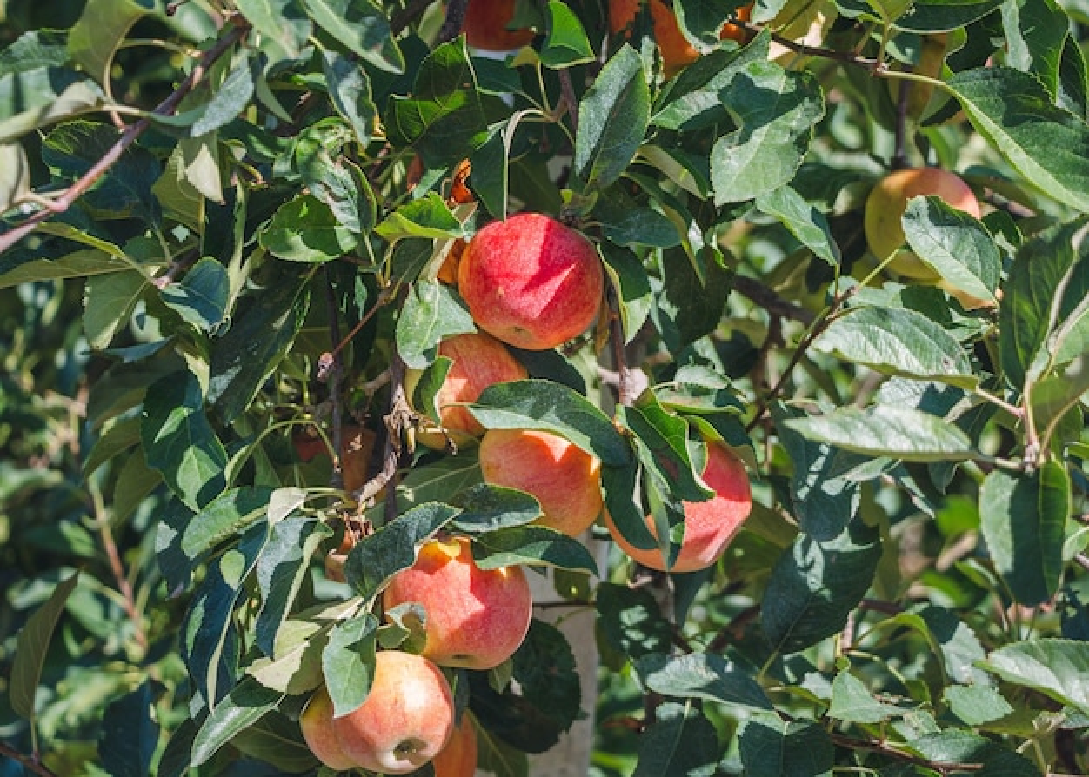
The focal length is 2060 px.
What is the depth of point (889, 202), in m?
1.294
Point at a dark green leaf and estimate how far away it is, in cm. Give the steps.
Position in the image: (888, 433)
Edges: (787, 421), (969, 442)
Size in pixels = sqrt((969 - 787)^2 + (442 - 421)^2) = 183 px
Real size: about 8.2 cm
Depth = focal length * real size / size in pixels = 2060 * 8.2 / 183 = 92.3 cm
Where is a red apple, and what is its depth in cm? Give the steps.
Position in the image: (531, 280)
Edges: (461, 258), (601, 303)
Size in pixels = sqrt((601 - 461)^2 + (303 - 258)^2) = 147 px
Real size: about 7.7 cm
Depth = focal length * real size / size in pixels = 2060 * 7.7 / 147 = 107.9 cm
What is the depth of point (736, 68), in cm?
107.8
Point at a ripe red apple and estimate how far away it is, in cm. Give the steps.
Position in the image: (465, 605)
Edges: (411, 567), (521, 644)
Size in pixels = sqrt((521 - 411)^2 + (644 - 567)^2) = 134 px
Real size: about 7.0 cm
Depth = focal length * real size / size in pixels = 2060 * 7.0 / 134 = 107.6 cm
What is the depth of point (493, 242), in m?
1.087
